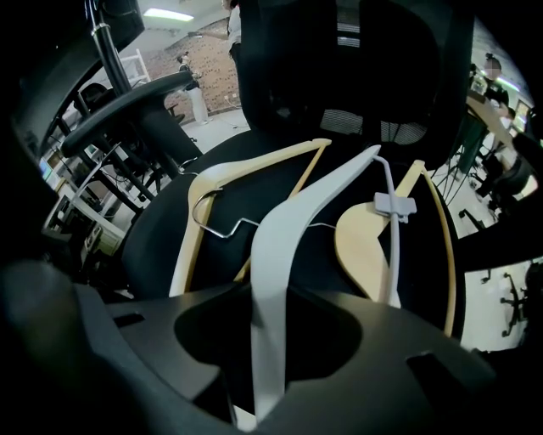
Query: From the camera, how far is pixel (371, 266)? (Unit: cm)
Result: Around 10.2 centimeters
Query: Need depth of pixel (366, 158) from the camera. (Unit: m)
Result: Around 0.163 meters
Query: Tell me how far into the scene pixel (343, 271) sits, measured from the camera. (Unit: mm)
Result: Around 112 millimeters
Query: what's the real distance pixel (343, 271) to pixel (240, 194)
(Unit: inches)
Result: Around 6.2 inches
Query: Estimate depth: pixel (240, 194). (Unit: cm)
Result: Around 17.9 centimeters
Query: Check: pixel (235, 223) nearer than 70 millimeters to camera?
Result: No
